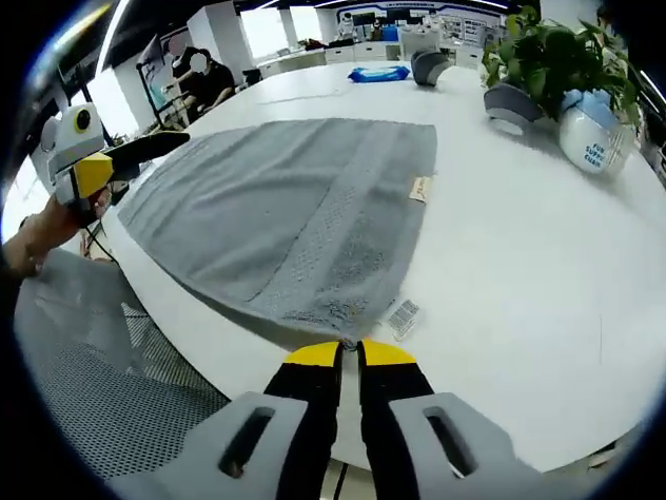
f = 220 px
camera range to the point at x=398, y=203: 8 in
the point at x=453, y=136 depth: 10 in
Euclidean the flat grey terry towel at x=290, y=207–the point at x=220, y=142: 13 in
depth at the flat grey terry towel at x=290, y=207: 9 in
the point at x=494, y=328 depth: 5 in
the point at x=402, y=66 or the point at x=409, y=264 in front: the point at x=409, y=264
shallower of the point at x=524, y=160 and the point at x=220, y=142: the point at x=524, y=160
